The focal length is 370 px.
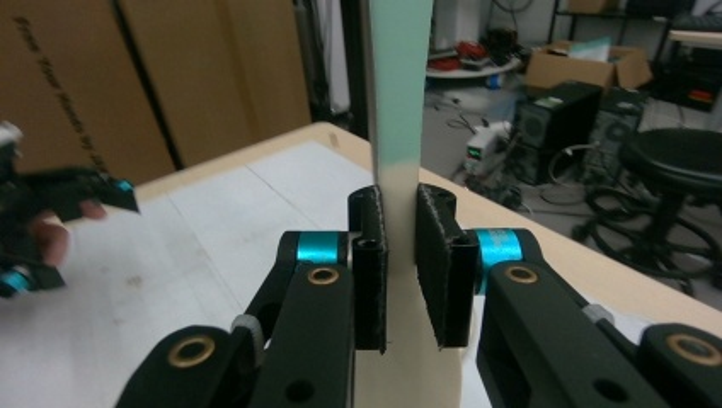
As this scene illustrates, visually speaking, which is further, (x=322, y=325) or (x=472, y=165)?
(x=472, y=165)

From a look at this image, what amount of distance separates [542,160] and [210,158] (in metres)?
1.607

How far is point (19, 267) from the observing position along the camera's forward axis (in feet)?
0.854

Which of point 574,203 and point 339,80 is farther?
point 339,80

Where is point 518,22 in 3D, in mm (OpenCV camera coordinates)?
(1335, -1529, 3108)

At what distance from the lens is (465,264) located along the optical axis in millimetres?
74

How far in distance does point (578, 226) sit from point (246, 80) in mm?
1660

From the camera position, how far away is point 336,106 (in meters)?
2.250

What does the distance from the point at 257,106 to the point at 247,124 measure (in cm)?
11.6

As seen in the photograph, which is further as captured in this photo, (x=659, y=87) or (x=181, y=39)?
(x=659, y=87)

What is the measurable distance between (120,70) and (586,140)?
81.85 inches

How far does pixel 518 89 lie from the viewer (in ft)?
8.900

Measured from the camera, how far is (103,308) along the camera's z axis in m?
0.380

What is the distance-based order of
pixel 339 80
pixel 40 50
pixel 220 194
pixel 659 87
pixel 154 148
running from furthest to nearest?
pixel 659 87 → pixel 339 80 → pixel 154 148 → pixel 40 50 → pixel 220 194

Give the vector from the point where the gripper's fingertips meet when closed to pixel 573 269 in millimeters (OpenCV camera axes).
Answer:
(205, 60, 257)

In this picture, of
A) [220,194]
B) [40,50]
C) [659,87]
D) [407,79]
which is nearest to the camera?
[407,79]

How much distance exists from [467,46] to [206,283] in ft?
9.372

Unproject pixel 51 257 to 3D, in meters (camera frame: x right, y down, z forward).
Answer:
(-0.296, 0.052, 0.352)

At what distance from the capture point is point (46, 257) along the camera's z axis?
0.349m

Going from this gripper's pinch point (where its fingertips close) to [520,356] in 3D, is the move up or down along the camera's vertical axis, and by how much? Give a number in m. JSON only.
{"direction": "down", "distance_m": 0.017}

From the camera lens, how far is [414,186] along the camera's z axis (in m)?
0.101

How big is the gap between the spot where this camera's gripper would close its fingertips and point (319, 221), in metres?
0.366

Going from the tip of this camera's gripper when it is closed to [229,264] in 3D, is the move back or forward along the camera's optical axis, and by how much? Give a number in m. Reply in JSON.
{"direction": "forward", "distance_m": 0.307}

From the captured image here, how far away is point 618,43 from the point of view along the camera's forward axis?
100.55 inches

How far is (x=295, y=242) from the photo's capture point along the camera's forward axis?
84 millimetres

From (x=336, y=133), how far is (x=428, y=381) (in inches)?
25.76

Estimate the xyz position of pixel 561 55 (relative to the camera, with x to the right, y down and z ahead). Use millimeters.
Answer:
(1283, -951, 2351)
